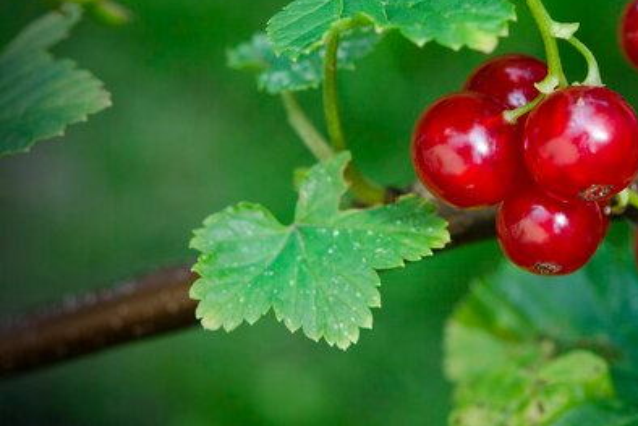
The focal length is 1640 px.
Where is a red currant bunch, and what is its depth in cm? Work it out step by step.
Pixel: (531, 159)
Opposite edges: (426, 109), (609, 198)
Size in the image = √((609 - 426)² + (198 - 109)²) = 203 px
Physical size ≈ 1.6 cm
Distance from the camera = focal length × physical size / size in the image = 1640 × 1.6 / 203 = 12.9 cm
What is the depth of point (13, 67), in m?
0.147
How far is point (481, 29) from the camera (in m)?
0.120
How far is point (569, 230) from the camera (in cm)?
12.7
